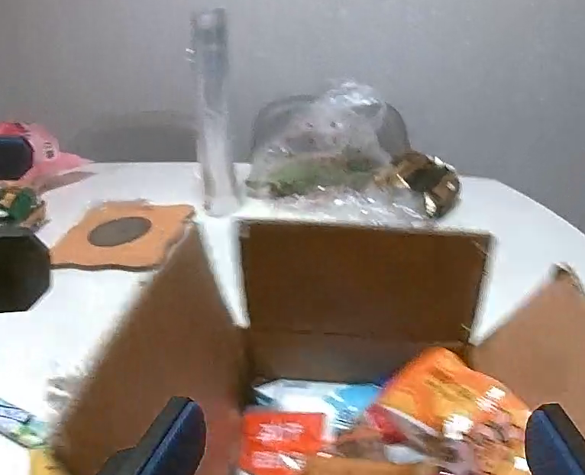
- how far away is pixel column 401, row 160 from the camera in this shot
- Pixel column 401, row 160 sits about 66.3 cm away.
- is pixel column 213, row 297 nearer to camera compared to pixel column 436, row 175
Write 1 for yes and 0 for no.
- 1
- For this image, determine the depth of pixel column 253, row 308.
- 26.2 cm or so.
